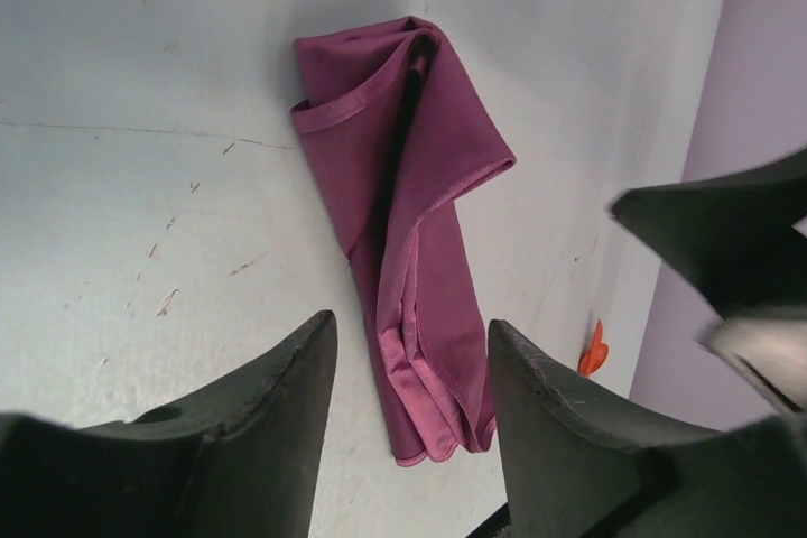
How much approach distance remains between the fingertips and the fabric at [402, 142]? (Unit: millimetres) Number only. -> 94
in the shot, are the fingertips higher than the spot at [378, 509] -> yes
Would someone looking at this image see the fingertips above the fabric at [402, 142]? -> no
